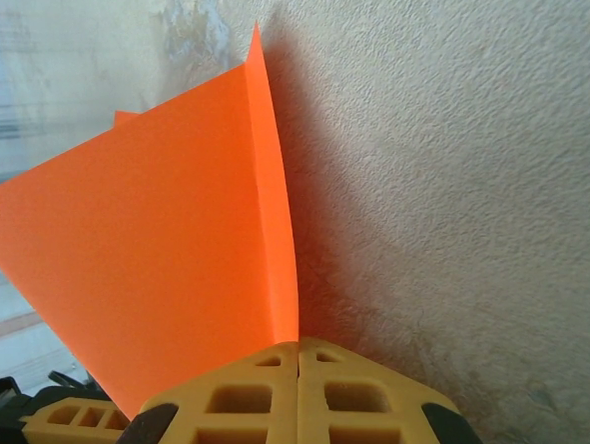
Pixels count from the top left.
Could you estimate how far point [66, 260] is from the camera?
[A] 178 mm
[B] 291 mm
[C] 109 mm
[C]

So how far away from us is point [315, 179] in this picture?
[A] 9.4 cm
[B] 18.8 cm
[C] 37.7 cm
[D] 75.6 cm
[A]

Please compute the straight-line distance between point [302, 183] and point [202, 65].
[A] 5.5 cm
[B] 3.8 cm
[A]

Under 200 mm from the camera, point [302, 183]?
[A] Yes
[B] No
[A]

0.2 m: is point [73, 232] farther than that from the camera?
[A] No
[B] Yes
[A]

